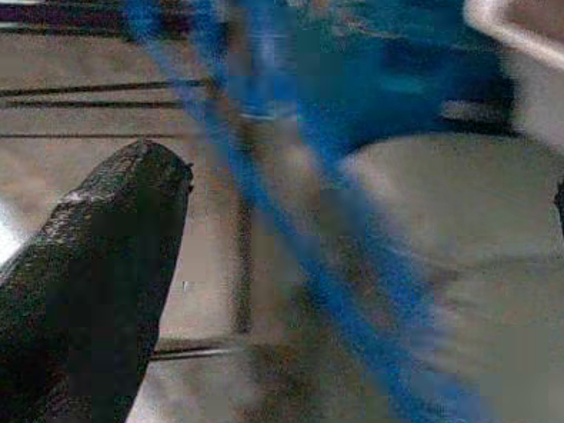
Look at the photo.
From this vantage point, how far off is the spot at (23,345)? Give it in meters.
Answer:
0.063
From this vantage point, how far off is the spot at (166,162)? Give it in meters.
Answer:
0.096
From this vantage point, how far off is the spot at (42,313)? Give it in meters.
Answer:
0.065
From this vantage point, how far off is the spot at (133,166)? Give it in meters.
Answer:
0.088
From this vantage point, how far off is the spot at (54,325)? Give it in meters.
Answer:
0.065
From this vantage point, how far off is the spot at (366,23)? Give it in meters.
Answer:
0.578
